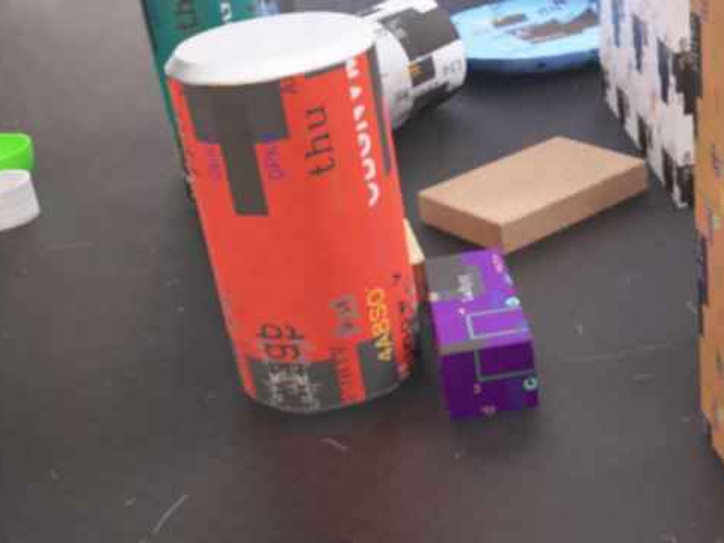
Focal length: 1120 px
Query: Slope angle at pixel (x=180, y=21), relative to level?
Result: 90°
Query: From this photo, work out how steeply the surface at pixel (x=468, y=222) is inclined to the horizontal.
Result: 89°
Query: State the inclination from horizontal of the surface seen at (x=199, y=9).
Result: 90°
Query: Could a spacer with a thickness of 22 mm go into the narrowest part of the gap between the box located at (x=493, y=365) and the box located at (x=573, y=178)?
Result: yes
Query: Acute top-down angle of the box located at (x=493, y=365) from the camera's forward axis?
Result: 2°
